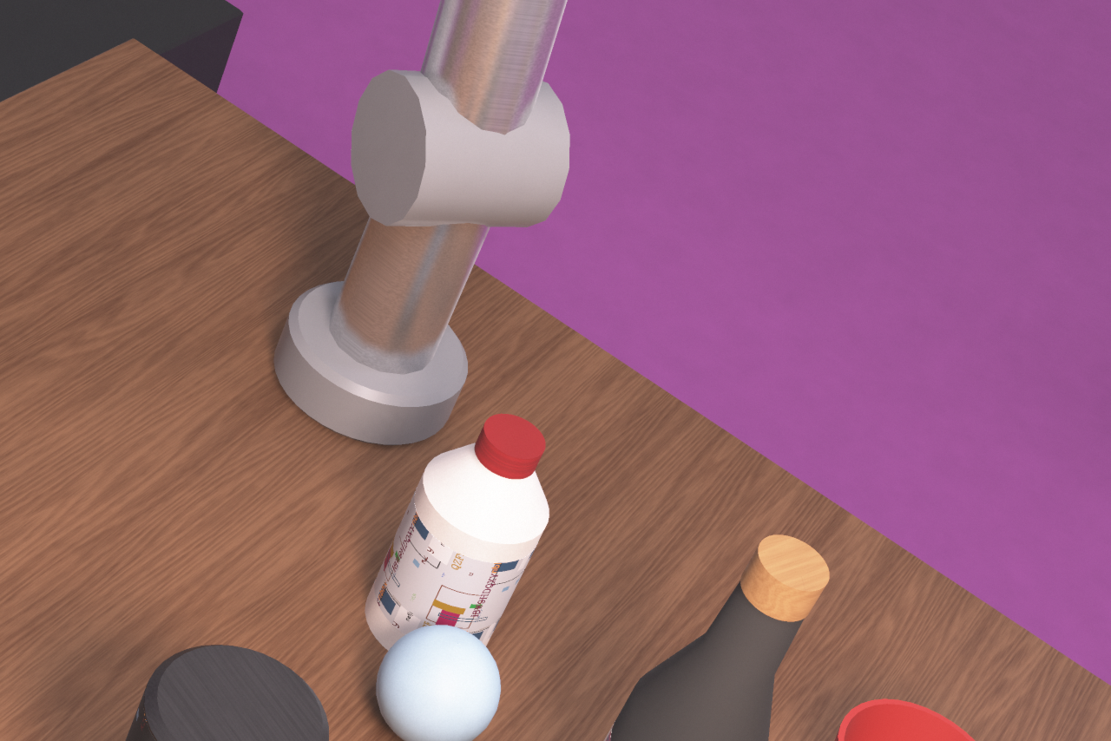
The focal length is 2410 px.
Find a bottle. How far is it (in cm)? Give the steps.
Position in the image: (463, 536)
Edges: (426, 625), (522, 418)
Span in pixels = √((522 - 426)² + (625 - 418)²) = 228 px
Actual span ≈ 10.9 cm
Depth = focal length · actual span / span in pixels = 2410 · 10.9 / 228 = 115.2 cm
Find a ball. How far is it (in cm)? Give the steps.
Position in the image: (438, 685)
Edges: (377, 682), (500, 682)
Span in pixels = 500 - 377 = 123 px
Actual span ≈ 5.5 cm
Depth = focal length · actual span / span in pixels = 2410 · 5.5 / 123 = 107.8 cm
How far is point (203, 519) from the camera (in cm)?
116.7
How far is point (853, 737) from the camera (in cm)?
112.4
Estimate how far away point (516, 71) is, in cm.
115.1
